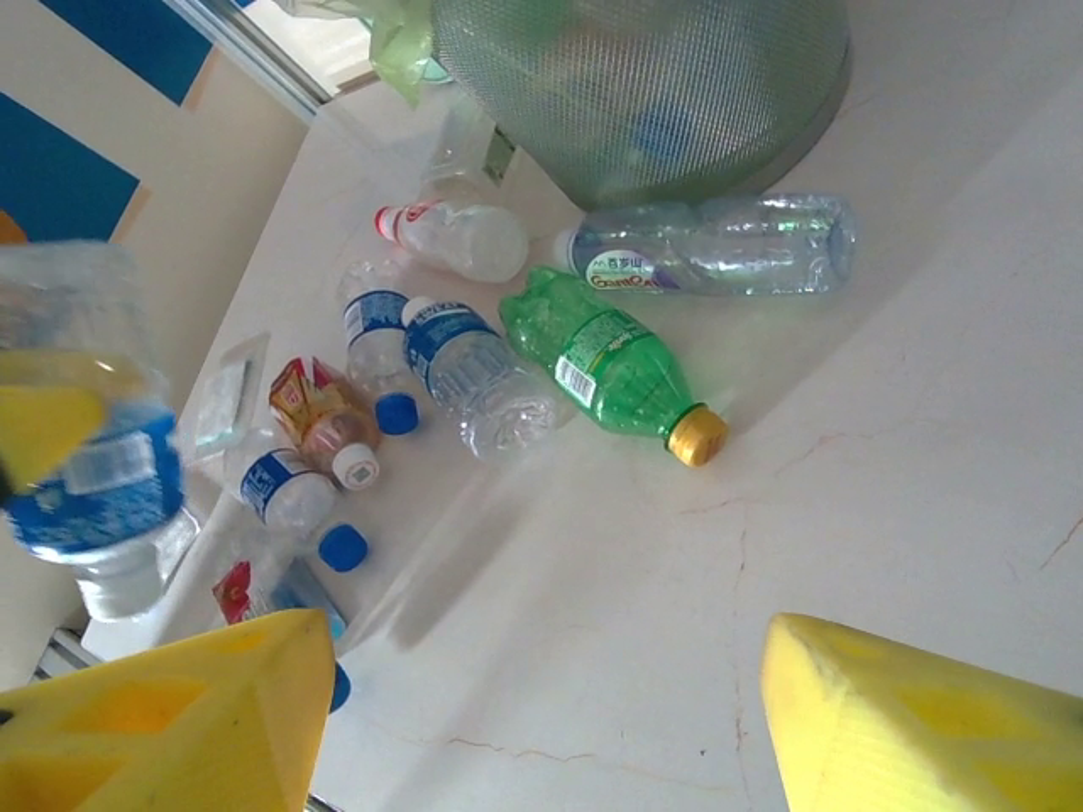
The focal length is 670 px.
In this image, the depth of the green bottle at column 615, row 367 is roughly 35.8 cm.
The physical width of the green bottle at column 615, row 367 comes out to 5.6 cm.
